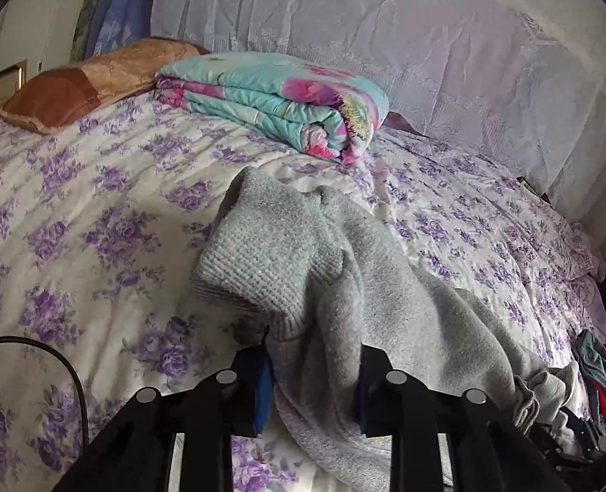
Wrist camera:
Query: Taking depth into account, what's the distance between the point at 145,278 and the point at 212,393? Round it.
Result: It's about 5 inches.
Query: Could you estimate how far the point at 145,278 is from the camera? Round it.
Result: I'd say 7 inches.
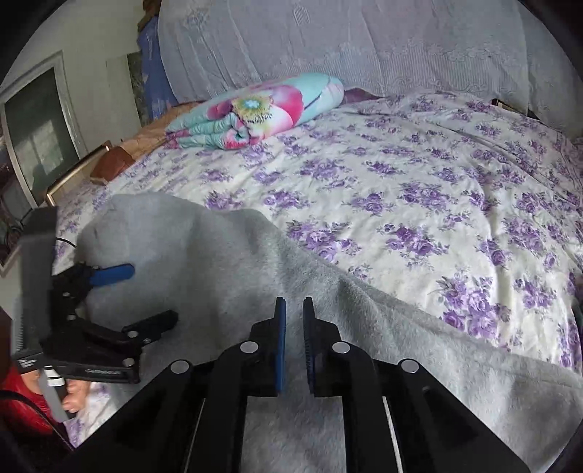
Query: Taking depth into account, what's the distance between the point at 351,347 and the point at 383,355? Round it.
Result: It's about 2 inches.
Query: Could you estimate how far the point at 351,347 is from the camera? Round it.
Result: I'd say 3 inches.
